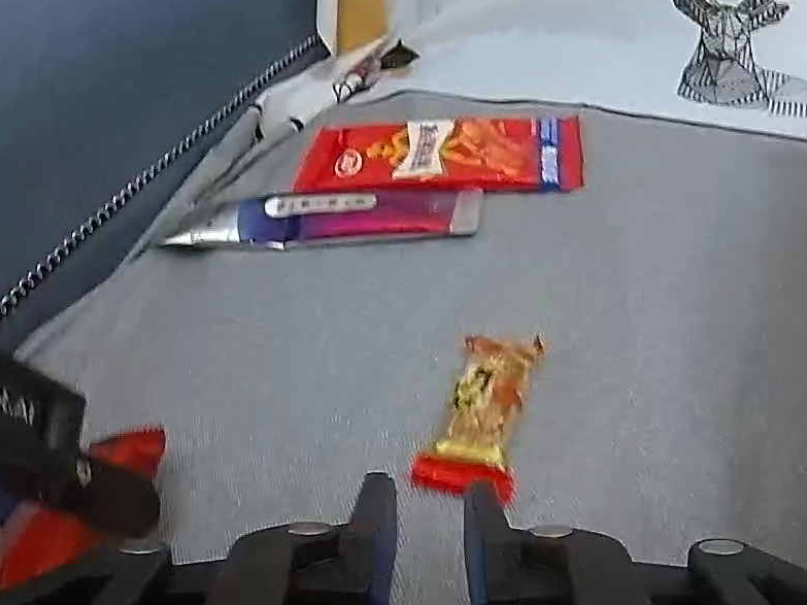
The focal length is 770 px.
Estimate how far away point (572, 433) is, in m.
0.245
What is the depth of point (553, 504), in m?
0.225
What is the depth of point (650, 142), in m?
0.378
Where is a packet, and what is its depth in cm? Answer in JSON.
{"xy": [440, 152], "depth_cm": 38.1}
